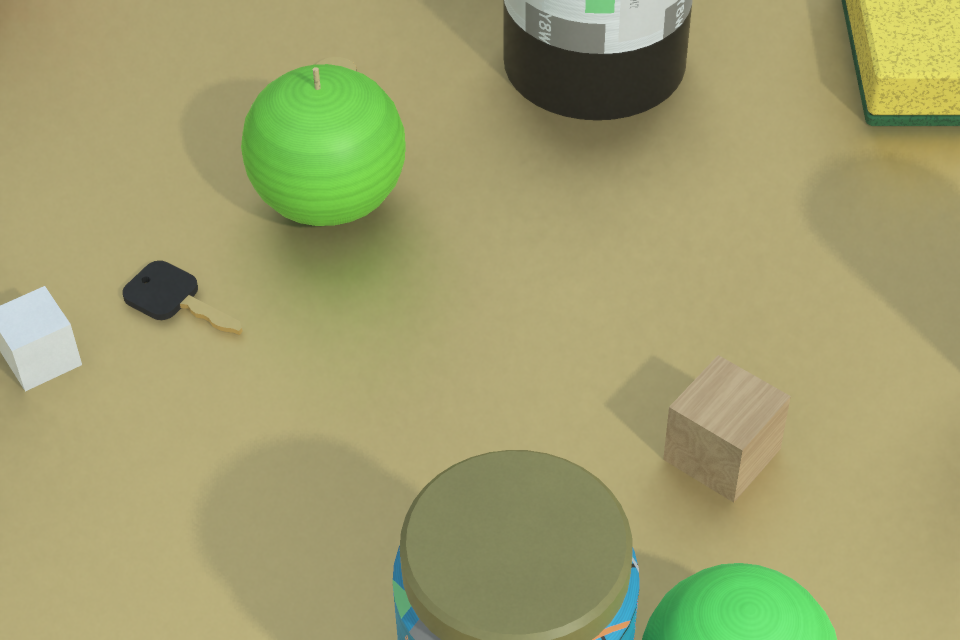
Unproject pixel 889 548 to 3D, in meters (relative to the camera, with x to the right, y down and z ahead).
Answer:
(0.153, 0.086, 0.651)

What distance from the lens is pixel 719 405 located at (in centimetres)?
65.5

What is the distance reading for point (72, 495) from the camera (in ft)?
2.203

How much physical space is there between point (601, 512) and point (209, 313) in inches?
10.09

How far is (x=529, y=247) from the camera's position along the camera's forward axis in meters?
0.757

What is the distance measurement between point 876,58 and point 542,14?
0.154m

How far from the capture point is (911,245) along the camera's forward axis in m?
0.754

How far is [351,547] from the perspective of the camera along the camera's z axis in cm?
65.4

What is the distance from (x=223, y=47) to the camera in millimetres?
849

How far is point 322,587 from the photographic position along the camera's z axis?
2.108ft

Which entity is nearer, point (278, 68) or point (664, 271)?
point (664, 271)

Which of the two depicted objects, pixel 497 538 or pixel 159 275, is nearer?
pixel 497 538

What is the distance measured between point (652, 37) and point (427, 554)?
0.339 meters

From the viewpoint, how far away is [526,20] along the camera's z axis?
78.6 cm

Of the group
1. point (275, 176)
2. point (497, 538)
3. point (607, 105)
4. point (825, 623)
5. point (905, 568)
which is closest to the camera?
point (497, 538)

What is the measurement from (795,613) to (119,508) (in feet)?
0.866

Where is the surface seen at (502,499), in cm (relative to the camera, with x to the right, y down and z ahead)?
(0.7, 5.5, 53.5)
